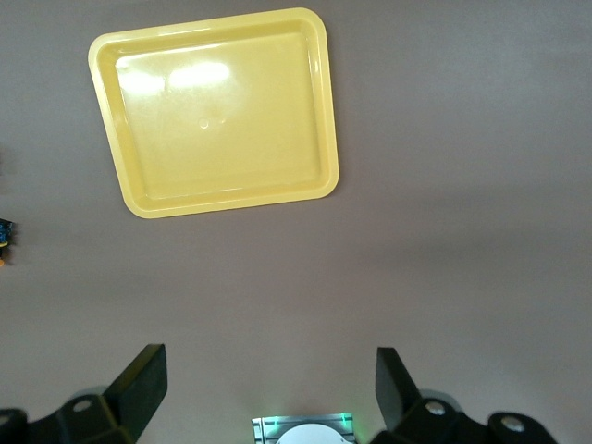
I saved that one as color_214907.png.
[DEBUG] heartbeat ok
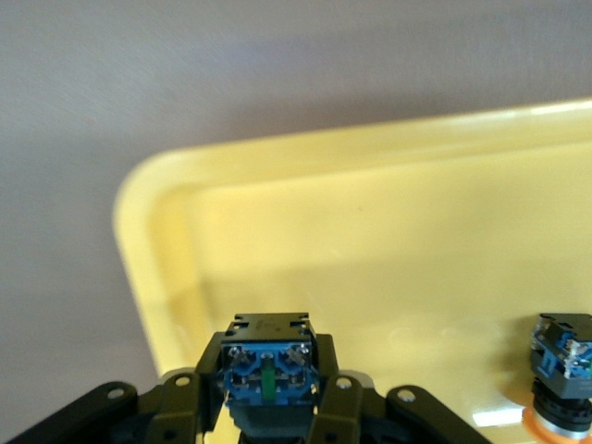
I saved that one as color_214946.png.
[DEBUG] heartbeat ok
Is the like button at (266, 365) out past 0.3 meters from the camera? no
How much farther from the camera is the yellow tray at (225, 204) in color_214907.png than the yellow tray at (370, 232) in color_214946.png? 0.361 meters
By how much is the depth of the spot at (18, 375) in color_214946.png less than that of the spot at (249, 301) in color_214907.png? 0.410 meters
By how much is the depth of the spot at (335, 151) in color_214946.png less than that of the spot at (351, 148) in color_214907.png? 0.403 meters
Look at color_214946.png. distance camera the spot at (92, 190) 0.185 meters
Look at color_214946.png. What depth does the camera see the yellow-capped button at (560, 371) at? 0.206 meters
